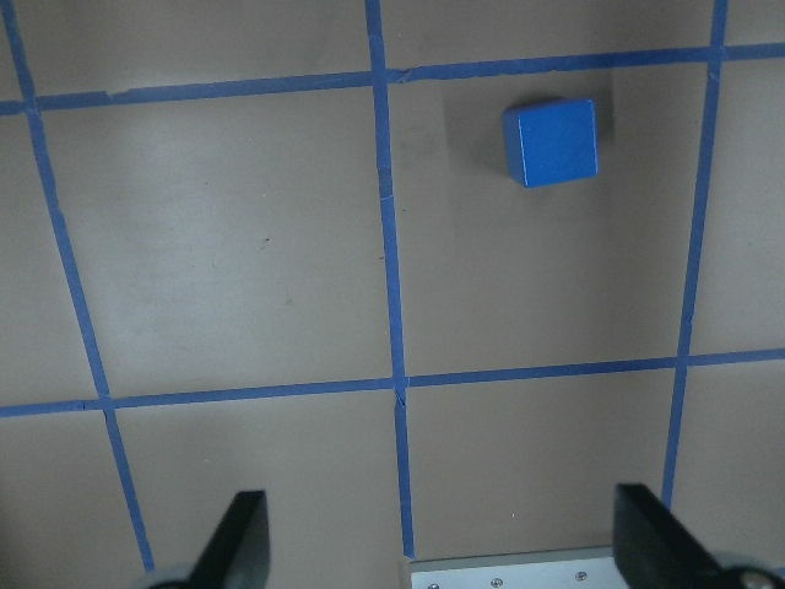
To bring the tool in line with the blue block, nudge it right.
The approach-axis offset between the TCP and the blue block is 219 mm.
To line the gripper up with the blue block in its own frame, it must move 138 mm up.
